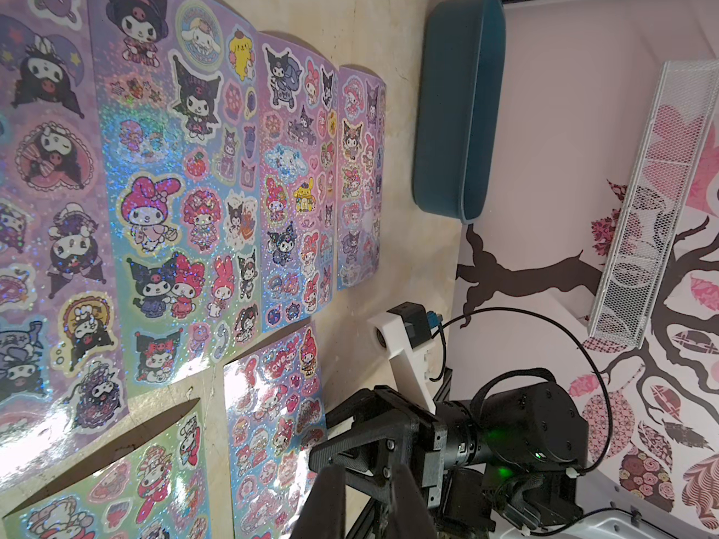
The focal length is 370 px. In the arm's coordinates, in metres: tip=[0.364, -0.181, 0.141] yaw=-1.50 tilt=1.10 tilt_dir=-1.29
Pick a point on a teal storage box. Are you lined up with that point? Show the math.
Teal storage box: pixel (456, 107)
Going straight down, the gripper lands at: (94, 372)
Error right in the image: about 0.358 m
Error up in the image: about 0.131 m
Image right, in the arm's axes = (cos(yaw), sin(yaw)) = (cos(-1.50), sin(-1.50)) = (0.071, -0.997)
Image up, in the arm's axes = (-sin(yaw), cos(yaw)) = (0.997, 0.071)
Move = error right * image right + error up * image up = 0.358 * (0.071, -0.997) + 0.131 * (0.997, 0.071) = (0.156, -0.348) m
Target = tip + move = (0.364, -0.181) + (0.156, -0.348) = (0.520, -0.529) m
Distance to move = sqrt(0.156^2 + (-0.348)^2) = 0.381 m
Lined up (within 0.02 m)? 0.381 >= 0.02, so no
